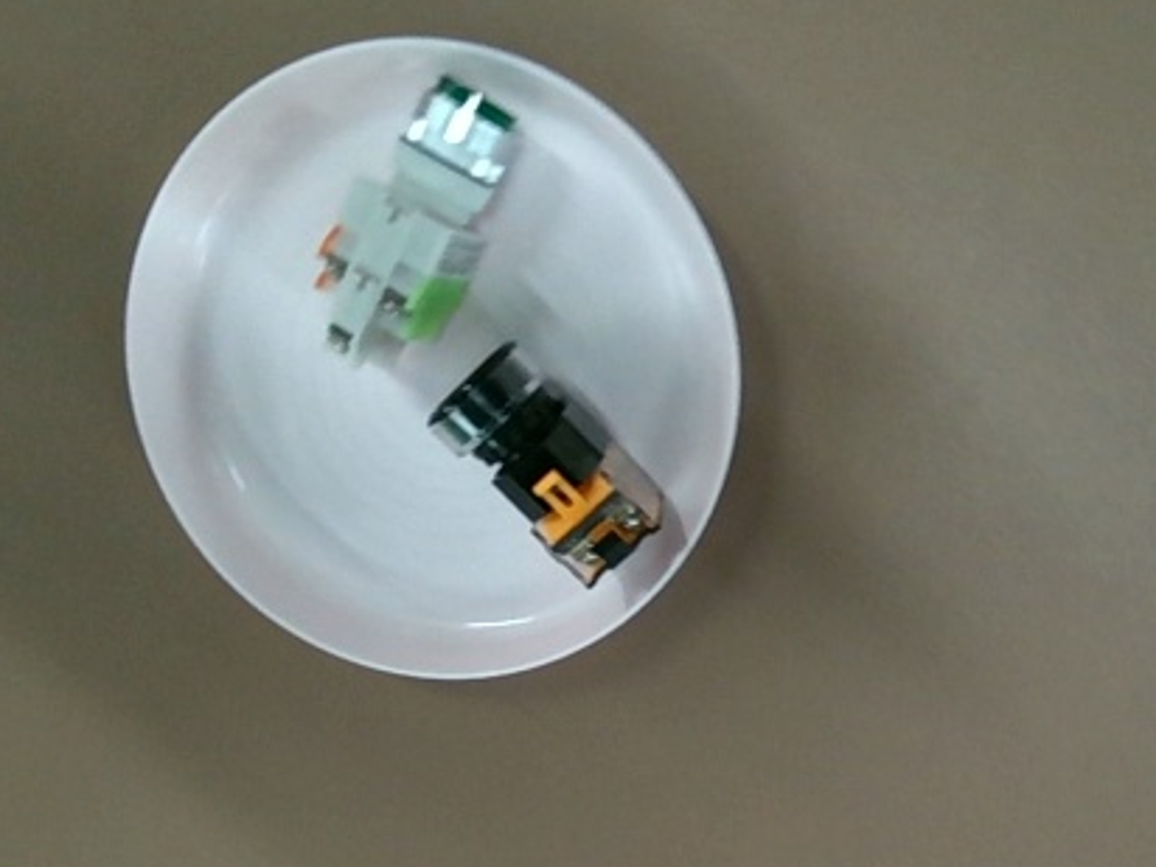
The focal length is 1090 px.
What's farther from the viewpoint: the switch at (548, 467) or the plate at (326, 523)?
plate
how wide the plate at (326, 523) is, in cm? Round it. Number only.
18
